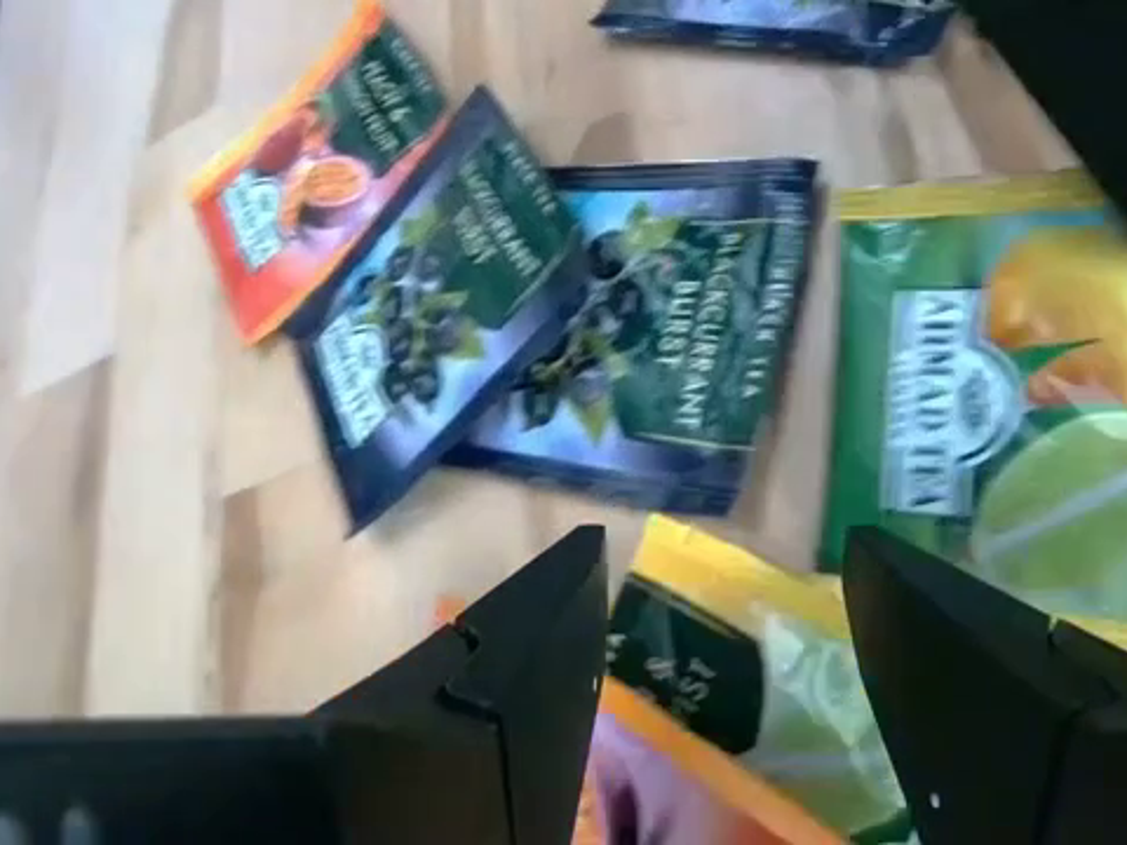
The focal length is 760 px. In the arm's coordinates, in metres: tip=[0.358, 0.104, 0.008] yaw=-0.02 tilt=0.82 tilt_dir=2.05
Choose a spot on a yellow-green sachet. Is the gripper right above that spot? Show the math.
Yellow-green sachet: pixel (759, 684)
Going straight down, the gripper lands at: (762, 561)
Offset right in the image ≈ -0.002 m
Offset up in the image ≈ -0.018 m
Image right, in the arm's axes = (cos(yaw), sin(yaw)) = (cos(-0.02), sin(-0.02)) = (1.000, -0.020)
Image up, in the arm's axes = (-sin(yaw), cos(yaw)) = (0.020, 1.000)
Move = offset right * image right + offset up * image up = -0.002 * (1.000, -0.020) + (-0.018) * (0.020, 1.000) = (-0.002, -0.018) m
Goal = tip + move = (0.358, 0.104) + (-0.002, -0.018) = (0.356, 0.086) m
Length of the move = sqrt((-0.002)^2 + (-0.018)^2) = 0.018 m
Lined up (within 0.02 m)? 0.018 < 0.02, so yes
